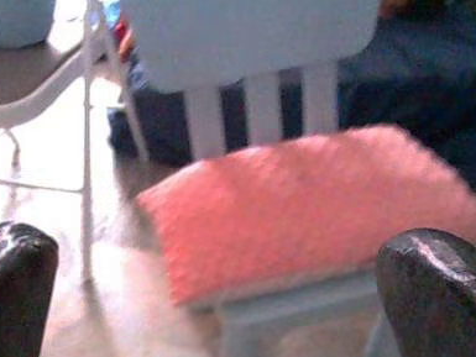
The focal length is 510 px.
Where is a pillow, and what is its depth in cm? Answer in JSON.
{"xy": [268, 218], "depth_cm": 63.4}
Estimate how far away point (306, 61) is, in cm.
72.2
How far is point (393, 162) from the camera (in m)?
0.696
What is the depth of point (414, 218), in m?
0.634
